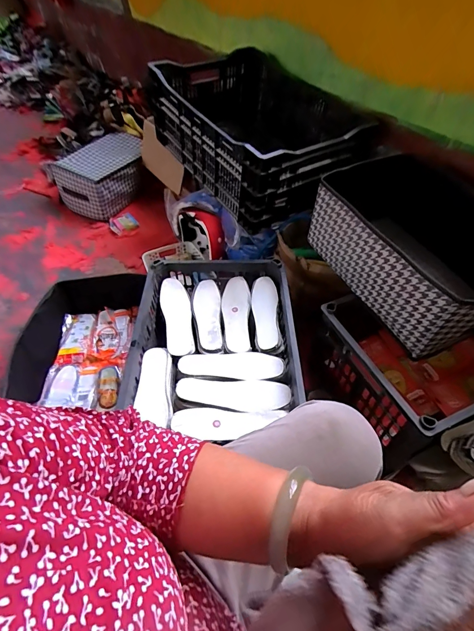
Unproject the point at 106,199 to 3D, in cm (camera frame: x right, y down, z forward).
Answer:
(-57.3, -51.0, 153.1)

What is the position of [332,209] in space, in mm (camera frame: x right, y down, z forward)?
(215, -239, 783)

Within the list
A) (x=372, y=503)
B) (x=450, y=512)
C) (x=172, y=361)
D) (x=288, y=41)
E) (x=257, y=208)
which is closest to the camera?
(x=450, y=512)

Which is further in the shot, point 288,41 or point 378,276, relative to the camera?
point 288,41

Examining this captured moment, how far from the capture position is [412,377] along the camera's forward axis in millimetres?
903

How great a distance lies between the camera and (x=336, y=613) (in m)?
0.19

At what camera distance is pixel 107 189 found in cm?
149.9

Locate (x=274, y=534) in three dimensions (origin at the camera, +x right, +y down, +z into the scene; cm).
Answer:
(2.6, 15.5, 24.7)

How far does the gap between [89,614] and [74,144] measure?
2.18 m

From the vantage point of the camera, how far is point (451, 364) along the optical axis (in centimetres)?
92.2

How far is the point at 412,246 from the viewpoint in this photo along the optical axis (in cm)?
95.4

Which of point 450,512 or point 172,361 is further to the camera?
point 172,361

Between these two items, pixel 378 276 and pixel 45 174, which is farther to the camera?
pixel 45 174

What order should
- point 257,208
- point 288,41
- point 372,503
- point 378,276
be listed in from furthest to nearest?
point 288,41 > point 257,208 > point 378,276 > point 372,503

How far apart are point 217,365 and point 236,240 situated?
1.548 feet

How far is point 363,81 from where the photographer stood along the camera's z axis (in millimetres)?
987

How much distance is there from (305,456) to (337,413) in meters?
0.07

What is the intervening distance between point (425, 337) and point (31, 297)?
1.26 m

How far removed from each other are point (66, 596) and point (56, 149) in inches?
97.33

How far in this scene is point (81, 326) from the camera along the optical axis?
1.06m

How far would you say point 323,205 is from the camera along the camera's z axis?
800mm

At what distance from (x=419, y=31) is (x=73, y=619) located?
1192mm

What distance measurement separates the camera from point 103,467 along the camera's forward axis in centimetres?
27.5
